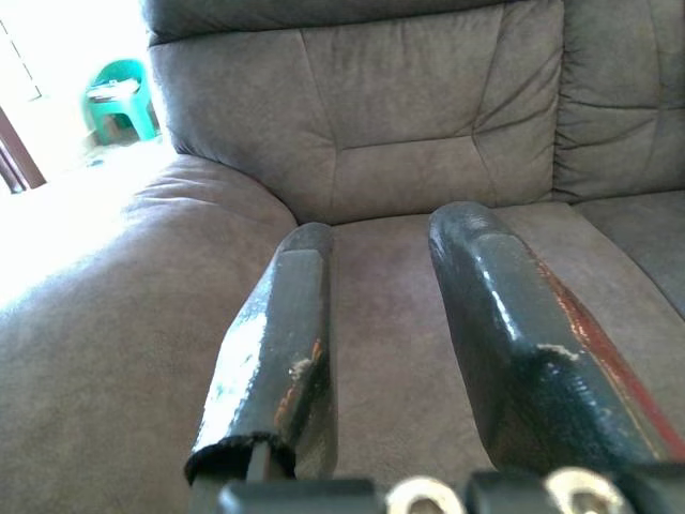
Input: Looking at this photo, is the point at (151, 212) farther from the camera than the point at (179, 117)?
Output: no
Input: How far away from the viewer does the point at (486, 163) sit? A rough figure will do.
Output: ~69 centimeters
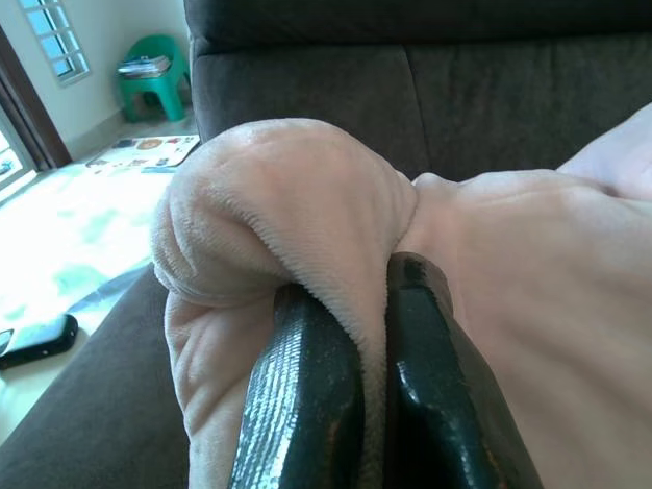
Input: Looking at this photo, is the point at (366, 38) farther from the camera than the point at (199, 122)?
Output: no
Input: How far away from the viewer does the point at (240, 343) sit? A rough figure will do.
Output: ~11 centimeters
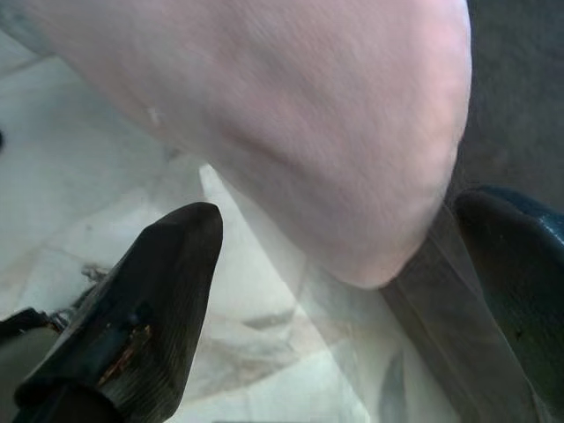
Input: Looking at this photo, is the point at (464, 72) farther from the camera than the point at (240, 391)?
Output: no
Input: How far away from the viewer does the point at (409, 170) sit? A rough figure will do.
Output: ~9 centimeters
